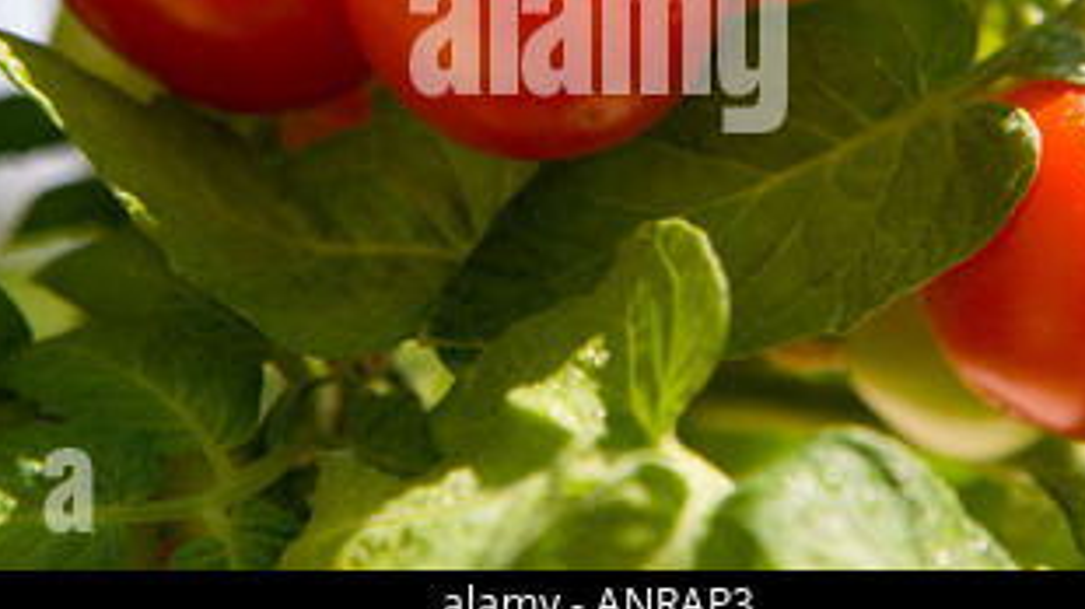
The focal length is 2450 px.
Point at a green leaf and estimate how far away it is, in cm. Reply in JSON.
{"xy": [785, 187], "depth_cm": 21.0}
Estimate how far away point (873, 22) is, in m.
0.210
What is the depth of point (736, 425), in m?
0.253
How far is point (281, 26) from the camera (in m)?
0.222
